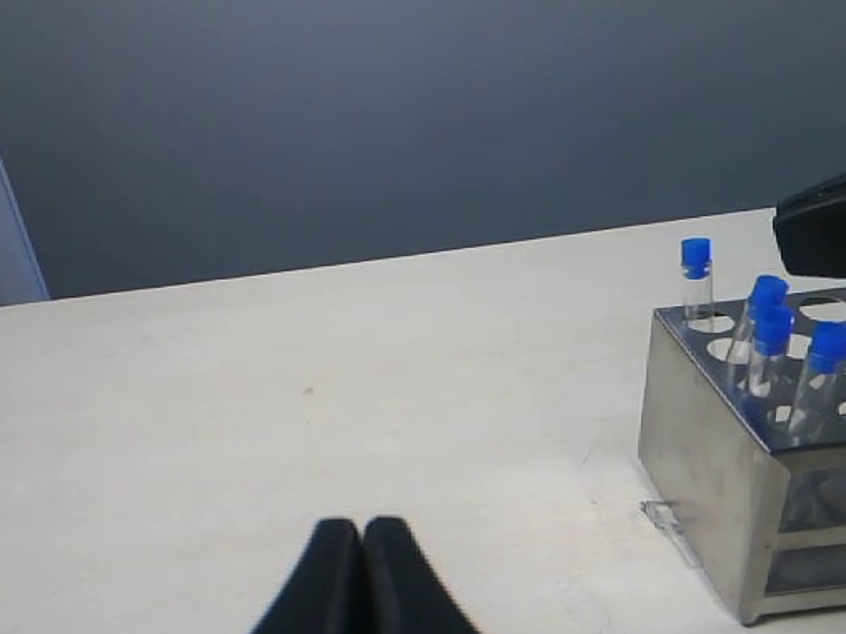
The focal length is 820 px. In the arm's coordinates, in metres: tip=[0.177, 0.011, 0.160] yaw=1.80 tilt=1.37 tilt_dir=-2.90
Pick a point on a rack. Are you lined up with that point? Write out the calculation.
Rack: at (703, 451)
Spot straight below the gripper: below the image
Error right in the image ~ 0.140 m
Error up in the image ~ 0.197 m
Image right, in the arm's axes = (cos(yaw), sin(yaw)) = (cos(1.80), sin(1.80)) = (-0.227, 0.974)
Image up, in the arm's axes = (-sin(yaw), cos(yaw)) = (-0.974, -0.227)
Move = error right * image right + error up * image up = 0.140 * (-0.227, 0.974) + 0.197 * (-0.974, -0.227) = (-0.224, 0.092) m
Goal = tip + move = (0.177, 0.011) + (-0.224, 0.092) = (-0.047, 0.103) m
Length of the move = sqrt((-0.224)**2 + 0.092**2) = 0.242 m
Lined up (within 0.02 m)? 0.242 >= 0.02, so no
